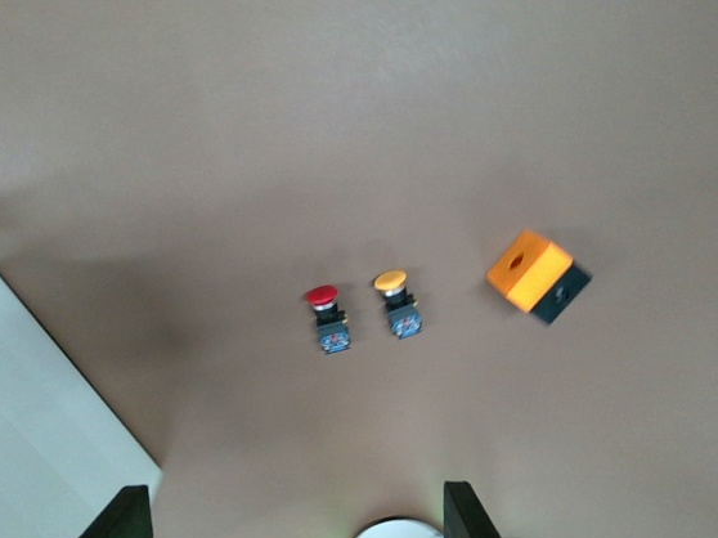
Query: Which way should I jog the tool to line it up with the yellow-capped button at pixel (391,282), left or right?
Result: right
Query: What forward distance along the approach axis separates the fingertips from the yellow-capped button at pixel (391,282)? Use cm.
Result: approximately 41.6 centimeters
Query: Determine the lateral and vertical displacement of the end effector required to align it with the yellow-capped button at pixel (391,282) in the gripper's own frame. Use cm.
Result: right: 8.6 centimeters and up: 4.4 centimeters
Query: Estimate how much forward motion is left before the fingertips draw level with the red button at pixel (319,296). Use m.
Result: approximately 0.426 meters
